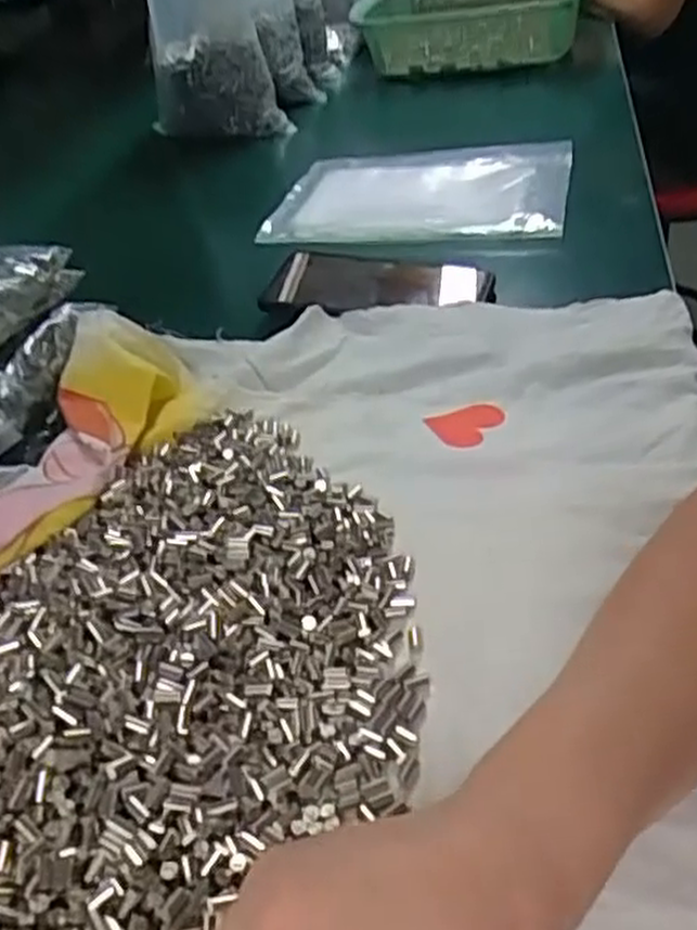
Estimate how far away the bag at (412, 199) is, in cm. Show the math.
Edges: (268, 216), (568, 192)
Real size ≈ 27.2 cm
Apparent size = √((568 - 268)² + (216 - 192)²) = 301 px
Focal length ≈ 860 px
Depth = focal length · real size / apparent size = 860 · 27.2 / 301 = 77.7 cm
